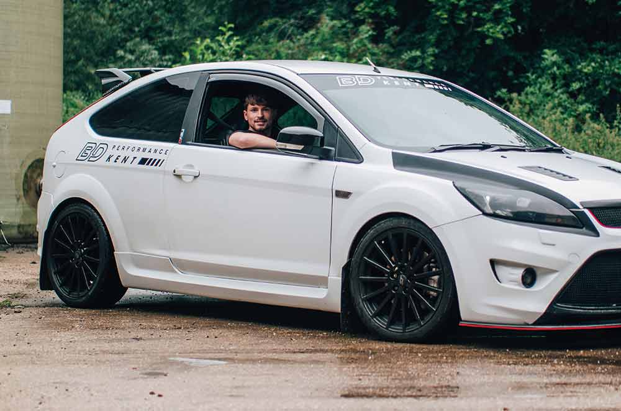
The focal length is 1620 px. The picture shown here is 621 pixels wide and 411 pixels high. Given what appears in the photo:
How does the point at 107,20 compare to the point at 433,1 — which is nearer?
the point at 433,1

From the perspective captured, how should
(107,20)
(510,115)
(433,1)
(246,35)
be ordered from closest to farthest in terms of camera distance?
(510,115) < (433,1) < (246,35) < (107,20)

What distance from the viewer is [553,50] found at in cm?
2904

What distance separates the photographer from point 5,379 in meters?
8.13

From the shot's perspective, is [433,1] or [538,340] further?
[433,1]

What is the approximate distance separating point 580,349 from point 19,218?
32.4 feet

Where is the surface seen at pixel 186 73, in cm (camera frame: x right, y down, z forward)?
(-89, -94, 1159)

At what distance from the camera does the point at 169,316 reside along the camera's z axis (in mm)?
11472

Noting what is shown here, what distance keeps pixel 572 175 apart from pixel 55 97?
1006 centimetres

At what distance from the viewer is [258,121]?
11.2 m

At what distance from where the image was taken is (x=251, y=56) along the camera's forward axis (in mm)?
31167

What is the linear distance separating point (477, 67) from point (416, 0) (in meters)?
1.75

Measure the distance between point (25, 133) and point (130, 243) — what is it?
6.65 metres

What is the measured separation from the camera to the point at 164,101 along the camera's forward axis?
11653mm

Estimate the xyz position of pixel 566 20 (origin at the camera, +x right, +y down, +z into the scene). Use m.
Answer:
(4.82, -3.50, 30.61)

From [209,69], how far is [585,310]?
3710 millimetres

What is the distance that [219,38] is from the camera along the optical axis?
29.3 meters

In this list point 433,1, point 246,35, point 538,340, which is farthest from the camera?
point 246,35

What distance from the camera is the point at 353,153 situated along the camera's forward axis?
9.85 meters

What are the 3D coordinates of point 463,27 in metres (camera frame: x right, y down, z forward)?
(2.84, -3.31, 30.10)

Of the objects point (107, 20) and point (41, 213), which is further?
point (107, 20)

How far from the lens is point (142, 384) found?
7.84m

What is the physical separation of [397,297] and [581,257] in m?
1.18
